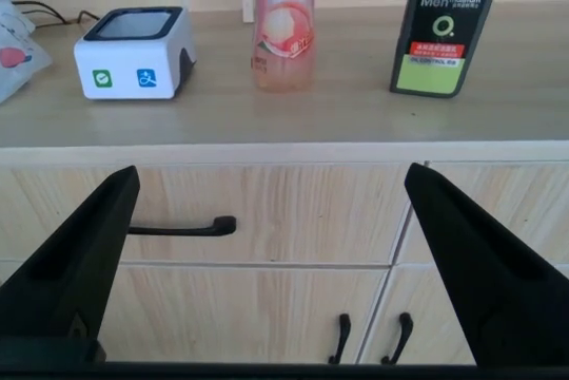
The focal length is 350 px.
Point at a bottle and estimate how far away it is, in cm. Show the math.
Pixel: (285, 54)
Edges: (253, 46), (314, 46)
Apparent span = 314 - 253 = 61 px
Real span ~ 5.9 cm
Depth = focal length * real span / apparent span = 350 * 5.9 / 61 = 33.9 cm
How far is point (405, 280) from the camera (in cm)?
40.9
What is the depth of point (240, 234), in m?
0.366
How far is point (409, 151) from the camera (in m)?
0.298
